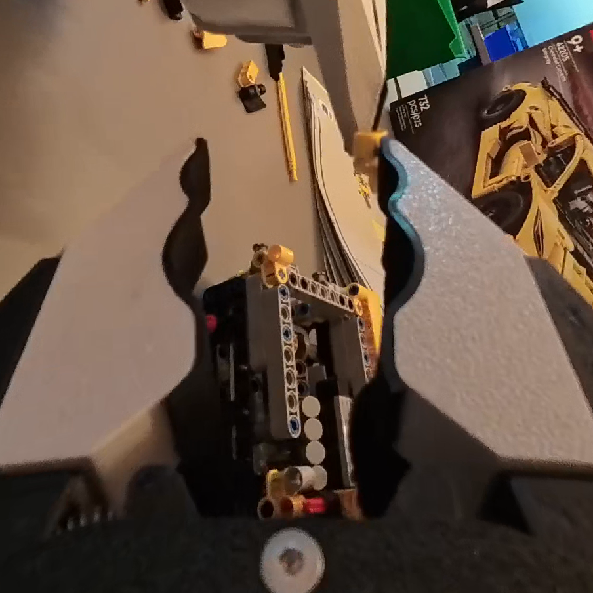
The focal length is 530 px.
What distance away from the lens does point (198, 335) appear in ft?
0.265

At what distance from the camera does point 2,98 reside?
167 millimetres

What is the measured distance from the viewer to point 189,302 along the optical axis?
21.4 cm

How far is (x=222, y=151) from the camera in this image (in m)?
0.270

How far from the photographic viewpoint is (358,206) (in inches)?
16.18

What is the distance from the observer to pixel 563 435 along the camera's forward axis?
6.8cm

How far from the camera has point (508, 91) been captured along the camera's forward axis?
1.686 ft

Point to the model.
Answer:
[298,366]
